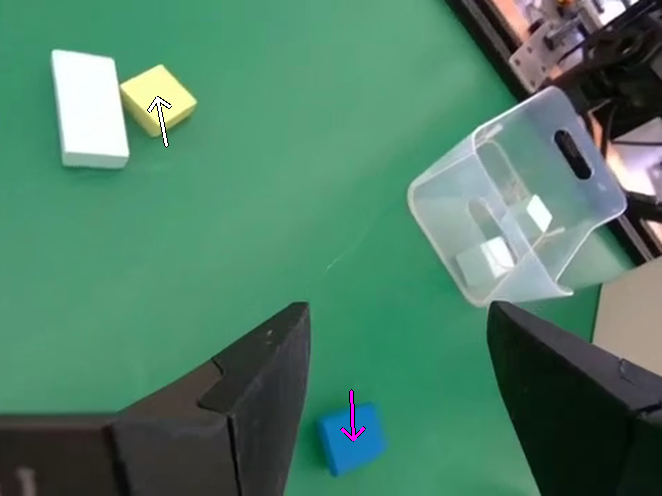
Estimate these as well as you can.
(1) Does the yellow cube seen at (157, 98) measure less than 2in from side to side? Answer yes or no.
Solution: yes
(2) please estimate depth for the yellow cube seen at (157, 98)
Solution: 9.8in
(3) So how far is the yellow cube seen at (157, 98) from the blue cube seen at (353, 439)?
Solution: 8.6in
